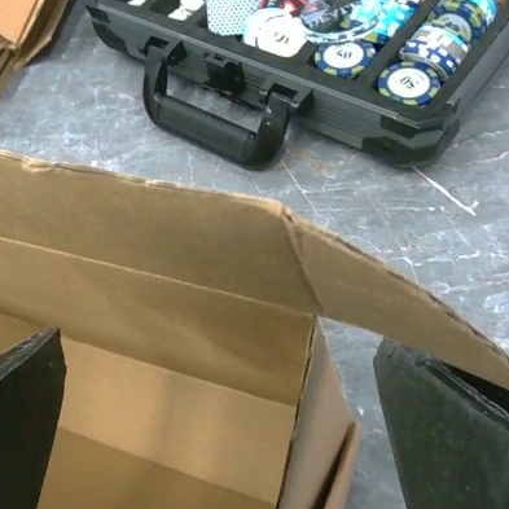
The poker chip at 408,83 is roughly 3.8 cm across.
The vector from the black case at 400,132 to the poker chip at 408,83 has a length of 4.0 cm.
